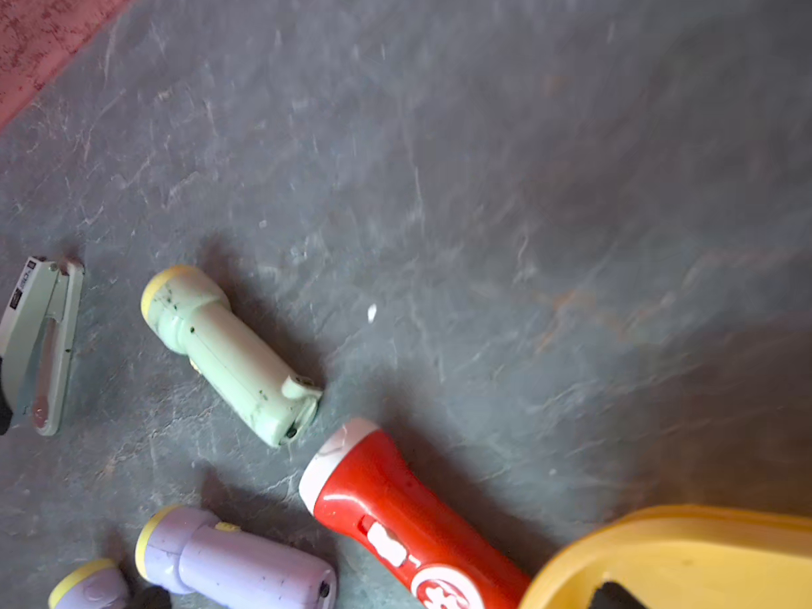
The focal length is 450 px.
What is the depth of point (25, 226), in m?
0.460
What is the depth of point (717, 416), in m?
0.159
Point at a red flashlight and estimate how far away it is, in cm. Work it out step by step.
Location: (363, 492)
Edge pixels: (402, 582), (463, 519)
Size in pixels = sqrt((463 - 402)**2 + (582 - 519)**2) = 88 px
True size ~ 3.5 cm
Distance = focal length * true size / size in pixels = 450 * 3.5 / 88 = 17.9 cm
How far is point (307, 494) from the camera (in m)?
0.197
